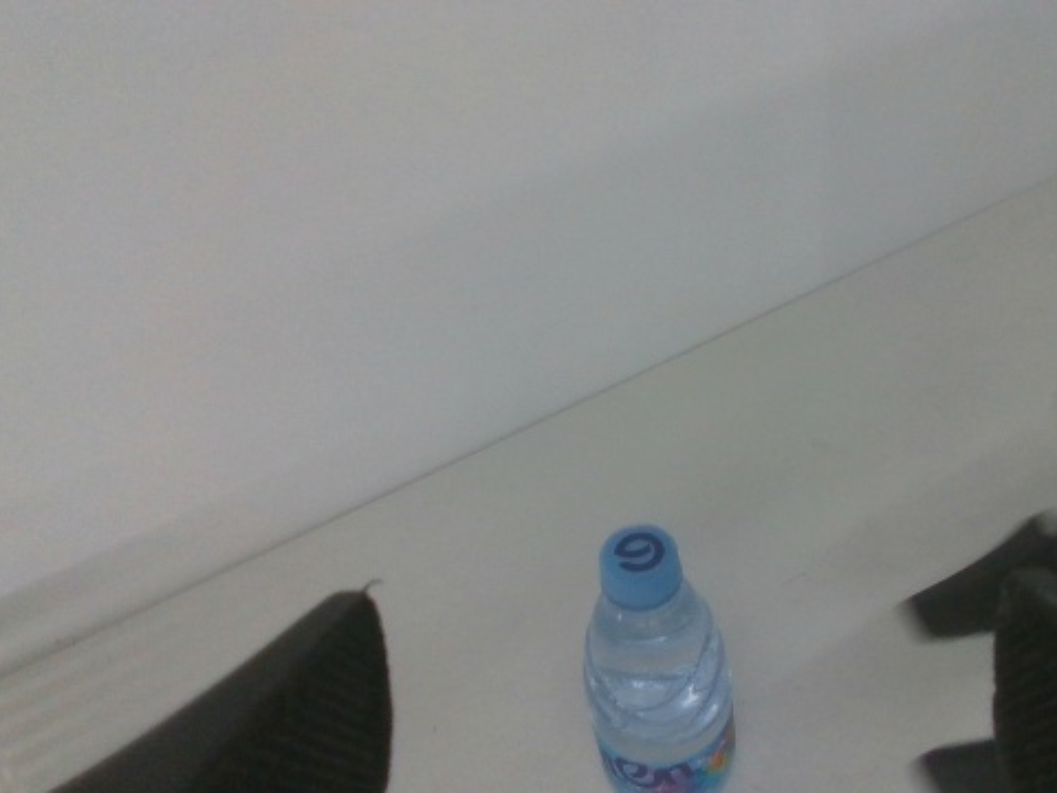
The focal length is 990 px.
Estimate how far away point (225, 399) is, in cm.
55.3
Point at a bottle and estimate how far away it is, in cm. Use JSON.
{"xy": [652, 664], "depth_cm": 39.0}
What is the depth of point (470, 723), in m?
0.526
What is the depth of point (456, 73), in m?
0.522
